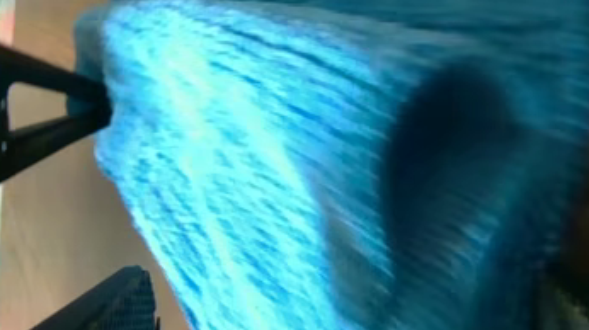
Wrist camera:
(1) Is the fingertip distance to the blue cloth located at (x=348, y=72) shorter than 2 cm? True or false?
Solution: false
